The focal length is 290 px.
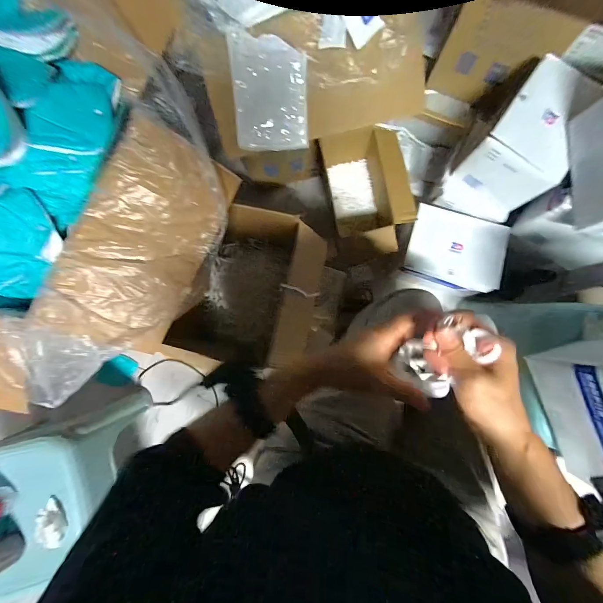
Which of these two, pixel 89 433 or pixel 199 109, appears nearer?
pixel 199 109

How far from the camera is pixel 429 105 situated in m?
0.90

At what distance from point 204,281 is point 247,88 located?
591mm

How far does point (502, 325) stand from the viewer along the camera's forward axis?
2.454 feet

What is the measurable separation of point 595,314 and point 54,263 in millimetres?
1025

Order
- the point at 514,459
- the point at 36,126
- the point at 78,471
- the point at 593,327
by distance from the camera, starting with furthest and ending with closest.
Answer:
the point at 78,471 → the point at 593,327 → the point at 36,126 → the point at 514,459

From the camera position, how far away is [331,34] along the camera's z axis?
47.7cm

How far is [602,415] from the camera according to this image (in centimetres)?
49.0

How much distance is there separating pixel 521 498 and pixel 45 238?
70.1cm

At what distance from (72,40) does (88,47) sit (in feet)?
0.08

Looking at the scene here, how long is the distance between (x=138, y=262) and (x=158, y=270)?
3.4 cm

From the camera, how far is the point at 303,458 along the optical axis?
42.5 cm

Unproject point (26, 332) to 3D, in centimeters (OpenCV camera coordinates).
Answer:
(-42.0, 4.7, 44.4)

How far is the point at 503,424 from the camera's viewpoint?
0.26 meters

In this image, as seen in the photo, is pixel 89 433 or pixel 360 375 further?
pixel 89 433

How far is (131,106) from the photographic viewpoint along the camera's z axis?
1.580 feet

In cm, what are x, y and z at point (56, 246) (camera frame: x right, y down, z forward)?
(-39.4, -8.9, 46.6)

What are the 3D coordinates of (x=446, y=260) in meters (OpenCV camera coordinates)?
(0.401, -0.112, 0.803)

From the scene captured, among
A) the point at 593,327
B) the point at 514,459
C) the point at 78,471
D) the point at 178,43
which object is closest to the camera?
the point at 514,459

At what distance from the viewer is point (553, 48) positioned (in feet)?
2.19

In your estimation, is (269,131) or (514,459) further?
(269,131)

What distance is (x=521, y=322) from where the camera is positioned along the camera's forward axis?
0.71 metres

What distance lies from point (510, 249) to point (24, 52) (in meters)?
1.17
